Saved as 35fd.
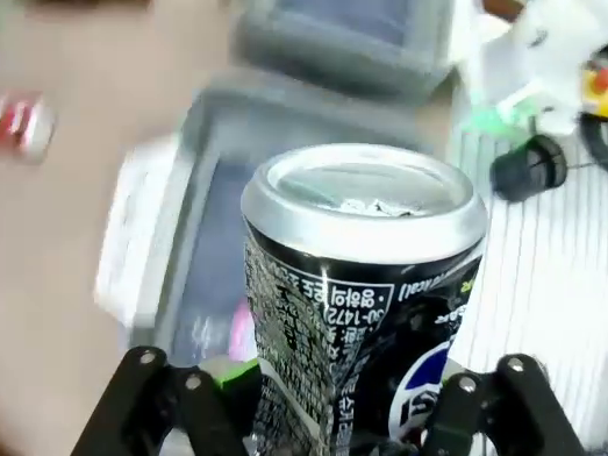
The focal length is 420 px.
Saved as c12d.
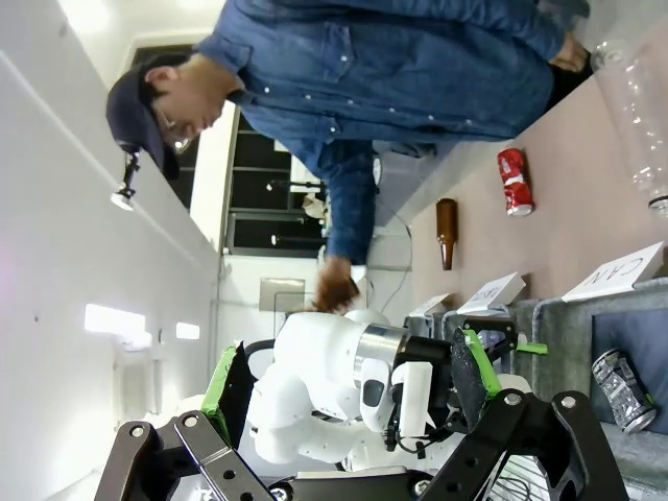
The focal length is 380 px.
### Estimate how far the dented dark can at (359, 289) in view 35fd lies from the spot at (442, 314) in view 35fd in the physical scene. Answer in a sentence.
I get 0.9 in.

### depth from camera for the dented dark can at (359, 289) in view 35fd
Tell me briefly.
Close to 3.2 in.

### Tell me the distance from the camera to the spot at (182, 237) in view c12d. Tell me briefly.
Maybe 160.0 in.

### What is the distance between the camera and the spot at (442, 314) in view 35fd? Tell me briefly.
Maybe 3.5 in.

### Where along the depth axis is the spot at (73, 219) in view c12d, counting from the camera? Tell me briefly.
About 75.9 in from the camera.

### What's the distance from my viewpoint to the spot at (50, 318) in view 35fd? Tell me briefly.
Depth: 14.8 in.

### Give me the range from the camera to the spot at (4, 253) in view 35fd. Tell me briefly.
Maybe 14.9 in.

